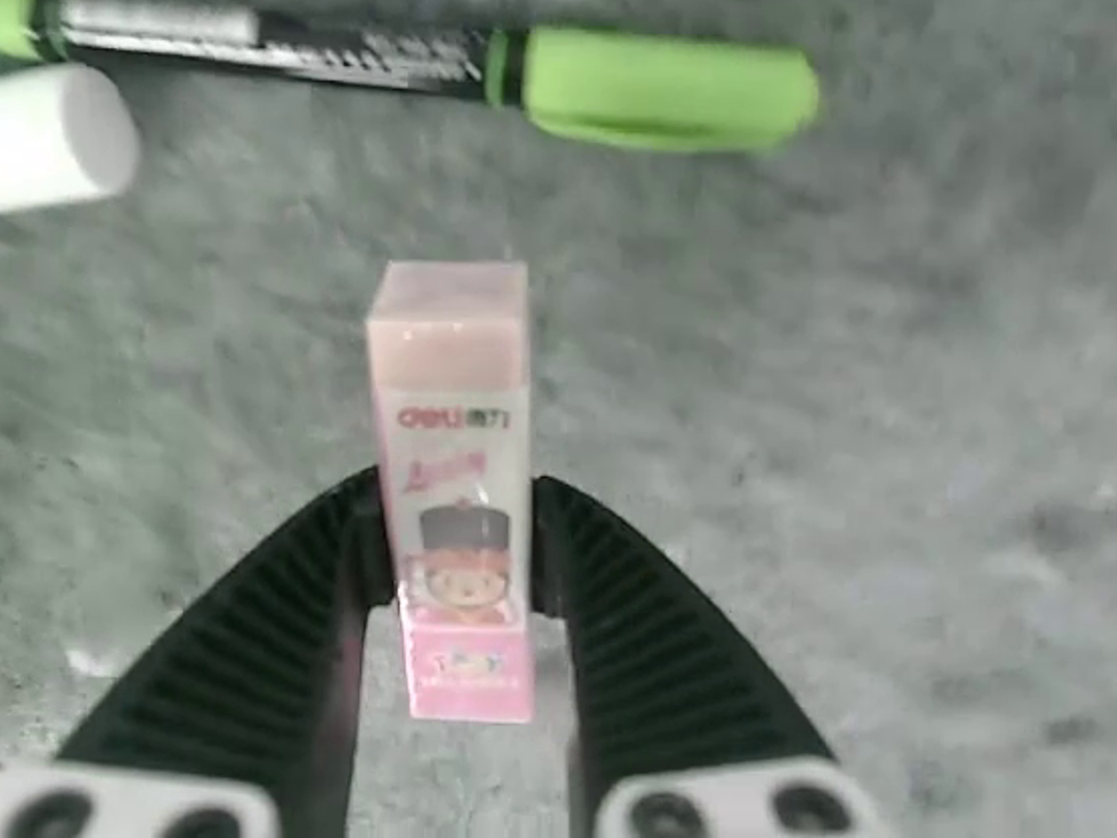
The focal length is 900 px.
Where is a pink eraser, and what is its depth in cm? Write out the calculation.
Position in the image: (449, 378)
Opposite edges: (382, 494), (529, 490)
Apparent size = √((529 − 382)² + (494 − 490)²) = 147 px
True size ≈ 1.9 cm
Depth = focal length × true size ÷ apparent size = 900 × 1.9 ÷ 147 = 11.6 cm
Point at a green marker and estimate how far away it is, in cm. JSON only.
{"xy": [406, 65], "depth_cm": 13.1}
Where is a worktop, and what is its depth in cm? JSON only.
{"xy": [947, 378], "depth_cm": 15.9}
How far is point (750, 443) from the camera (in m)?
0.169
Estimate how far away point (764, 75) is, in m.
0.127
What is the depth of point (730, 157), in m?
0.144
